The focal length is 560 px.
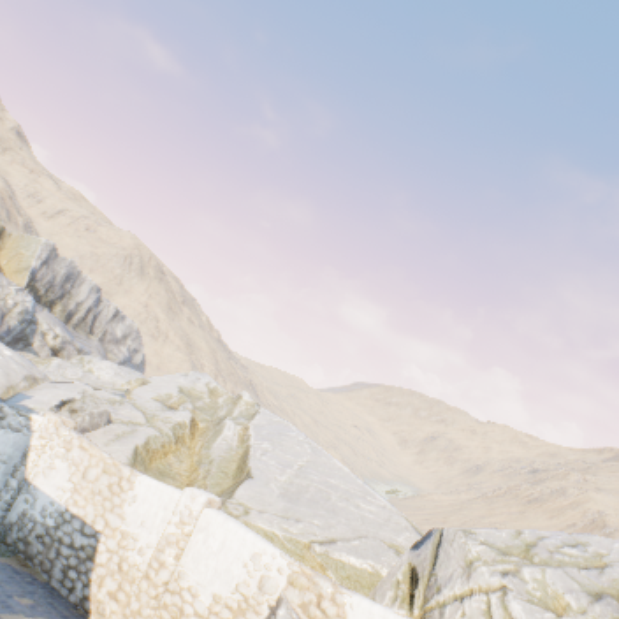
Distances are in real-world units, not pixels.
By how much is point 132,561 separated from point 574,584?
9.33m

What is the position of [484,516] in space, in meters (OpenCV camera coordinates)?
(23.69, 27.58, 72.69)

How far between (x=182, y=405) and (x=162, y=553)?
1280cm

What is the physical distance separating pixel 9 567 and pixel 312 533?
6967 millimetres

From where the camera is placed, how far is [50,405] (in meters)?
18.6

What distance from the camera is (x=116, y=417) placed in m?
22.3

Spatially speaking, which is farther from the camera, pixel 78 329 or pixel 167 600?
pixel 78 329

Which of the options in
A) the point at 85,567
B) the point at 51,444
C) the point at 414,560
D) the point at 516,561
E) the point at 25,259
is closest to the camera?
the point at 516,561

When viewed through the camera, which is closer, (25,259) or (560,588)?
(560,588)

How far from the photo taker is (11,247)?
39764mm

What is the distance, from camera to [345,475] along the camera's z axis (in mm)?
18488

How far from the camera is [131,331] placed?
4812 cm

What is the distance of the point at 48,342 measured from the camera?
117 feet

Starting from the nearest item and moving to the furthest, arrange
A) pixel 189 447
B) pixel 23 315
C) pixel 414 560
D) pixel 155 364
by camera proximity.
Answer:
pixel 414 560
pixel 189 447
pixel 23 315
pixel 155 364

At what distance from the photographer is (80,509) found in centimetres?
1495

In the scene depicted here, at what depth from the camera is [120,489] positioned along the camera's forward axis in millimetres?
14442

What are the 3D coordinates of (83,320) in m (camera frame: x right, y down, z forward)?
(-15.38, 0.80, 42.69)

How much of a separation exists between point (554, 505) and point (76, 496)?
236 feet

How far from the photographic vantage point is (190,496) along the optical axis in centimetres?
1282

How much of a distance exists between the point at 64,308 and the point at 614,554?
3709 centimetres

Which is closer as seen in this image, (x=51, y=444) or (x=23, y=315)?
(x=51, y=444)

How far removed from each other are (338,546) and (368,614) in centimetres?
463

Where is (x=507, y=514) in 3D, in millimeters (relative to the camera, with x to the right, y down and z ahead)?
(26698, 27354, 72195)
